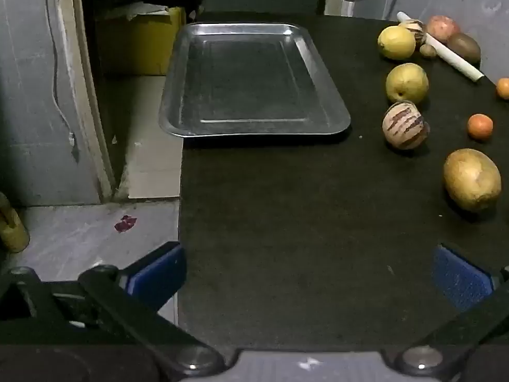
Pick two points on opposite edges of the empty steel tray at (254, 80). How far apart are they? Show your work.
Actual size ≈ 21.0 cm
Opposite edges: (164, 81), (332, 78)
Size in the image = √((332 - 164)² + (81 - 78)²) = 168 px
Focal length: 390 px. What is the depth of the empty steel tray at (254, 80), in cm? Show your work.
Distance from the camera = focal length × actual size / size in the image = 390 × 21.0 / 168 = 48.8 cm
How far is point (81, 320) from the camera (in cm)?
8.0
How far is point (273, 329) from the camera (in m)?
0.24
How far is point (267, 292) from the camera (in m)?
0.26
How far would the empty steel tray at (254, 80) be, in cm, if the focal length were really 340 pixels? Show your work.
Distance from the camera = focal length × actual size / size in the image = 340 × 21.0 / 168 = 42.5 cm
